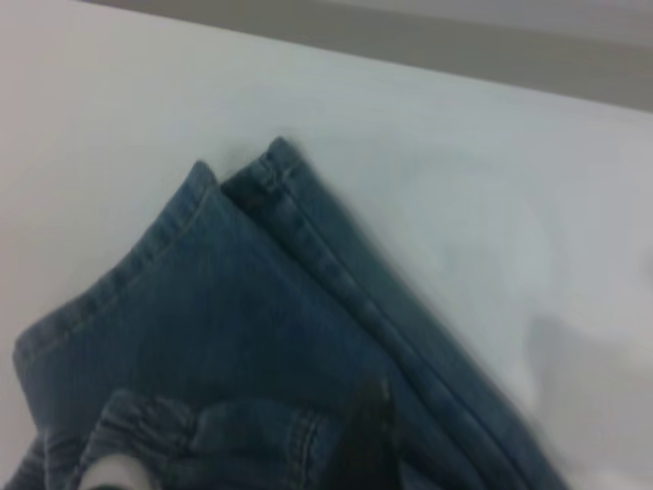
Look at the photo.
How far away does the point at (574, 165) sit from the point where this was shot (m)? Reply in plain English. The depth is 0.310 m.
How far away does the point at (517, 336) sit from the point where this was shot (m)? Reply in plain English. The depth is 0.308 m.
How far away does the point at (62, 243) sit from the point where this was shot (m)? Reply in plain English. The depth is 0.430 m.
